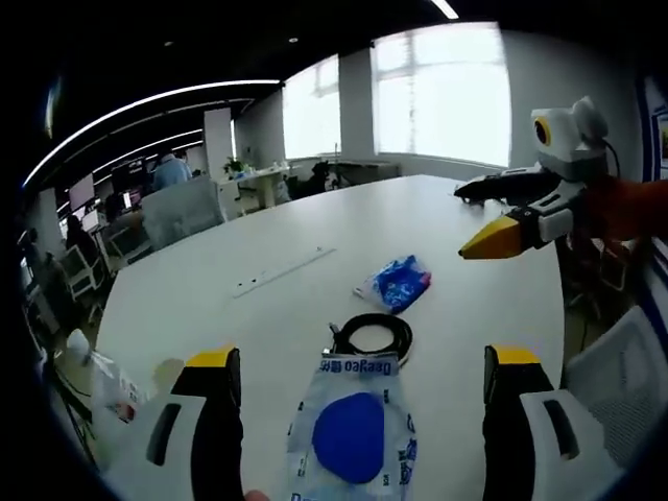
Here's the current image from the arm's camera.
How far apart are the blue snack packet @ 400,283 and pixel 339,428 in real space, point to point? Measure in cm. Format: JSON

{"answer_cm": 28.2}

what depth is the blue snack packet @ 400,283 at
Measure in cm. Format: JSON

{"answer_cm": 41.0}

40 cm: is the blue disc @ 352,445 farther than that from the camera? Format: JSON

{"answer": false}

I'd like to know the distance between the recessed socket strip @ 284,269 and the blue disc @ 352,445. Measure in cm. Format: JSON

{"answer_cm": 40.4}

